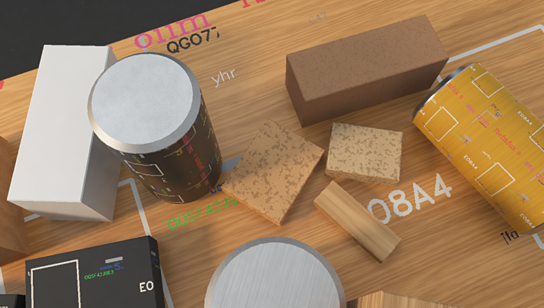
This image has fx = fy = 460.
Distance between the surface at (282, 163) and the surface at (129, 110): 139 millimeters
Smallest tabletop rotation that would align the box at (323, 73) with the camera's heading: 73 degrees
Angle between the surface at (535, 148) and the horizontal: 4 degrees
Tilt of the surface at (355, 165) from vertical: 90 degrees
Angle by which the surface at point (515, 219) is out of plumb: 2 degrees
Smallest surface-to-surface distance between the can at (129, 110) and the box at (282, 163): 7 millimeters
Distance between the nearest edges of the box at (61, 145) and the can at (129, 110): 18 millimeters
